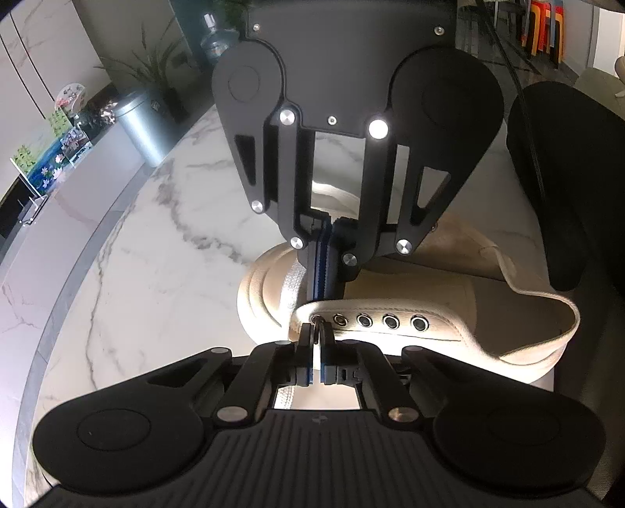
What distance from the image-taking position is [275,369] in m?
0.103

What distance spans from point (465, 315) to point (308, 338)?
90 mm

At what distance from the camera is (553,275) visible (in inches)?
8.17

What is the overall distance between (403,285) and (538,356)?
0.309ft

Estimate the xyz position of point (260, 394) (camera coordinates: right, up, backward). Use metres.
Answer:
(-0.015, -0.036, -0.071)

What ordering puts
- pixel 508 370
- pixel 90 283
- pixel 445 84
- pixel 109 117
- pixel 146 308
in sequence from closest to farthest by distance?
1. pixel 445 84
2. pixel 508 370
3. pixel 146 308
4. pixel 90 283
5. pixel 109 117

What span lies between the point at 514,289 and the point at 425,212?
9.0cm

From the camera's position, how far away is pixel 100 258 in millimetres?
347

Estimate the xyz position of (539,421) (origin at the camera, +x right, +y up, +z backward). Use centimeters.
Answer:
(4.9, -3.6, -4.3)

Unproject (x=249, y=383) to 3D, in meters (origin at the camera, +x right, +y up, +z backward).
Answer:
(-0.020, -0.035, -0.077)

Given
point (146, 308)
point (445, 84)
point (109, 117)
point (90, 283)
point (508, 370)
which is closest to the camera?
point (445, 84)

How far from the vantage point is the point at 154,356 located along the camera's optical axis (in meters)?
0.244

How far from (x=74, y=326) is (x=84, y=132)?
4.217 feet

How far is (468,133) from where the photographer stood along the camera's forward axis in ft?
0.275

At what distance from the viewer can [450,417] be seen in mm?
52

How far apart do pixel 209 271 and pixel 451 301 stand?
23.0cm

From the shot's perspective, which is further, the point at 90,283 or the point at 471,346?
the point at 90,283

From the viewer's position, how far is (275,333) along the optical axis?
179 millimetres

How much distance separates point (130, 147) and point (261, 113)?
149.6 centimetres

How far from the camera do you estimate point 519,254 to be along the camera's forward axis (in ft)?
0.741

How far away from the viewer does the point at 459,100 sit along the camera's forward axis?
7.9cm

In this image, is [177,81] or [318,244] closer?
[318,244]

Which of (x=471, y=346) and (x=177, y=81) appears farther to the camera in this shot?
(x=177, y=81)
